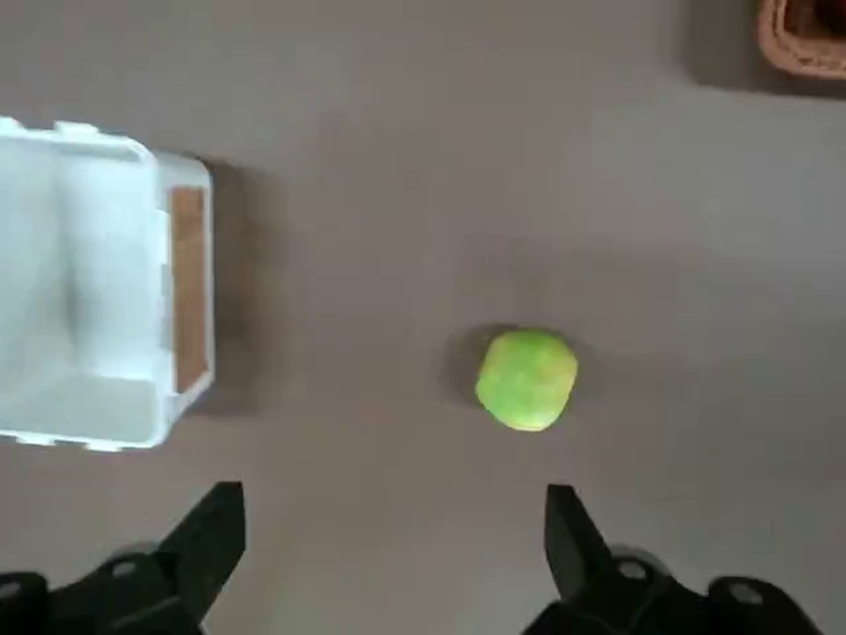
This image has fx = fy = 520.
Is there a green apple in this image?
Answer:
yes
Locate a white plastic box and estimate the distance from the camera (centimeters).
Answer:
(93,283), 45.1cm
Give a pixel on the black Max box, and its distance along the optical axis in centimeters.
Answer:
I can't answer that: there isn't a black Max box in the photo.
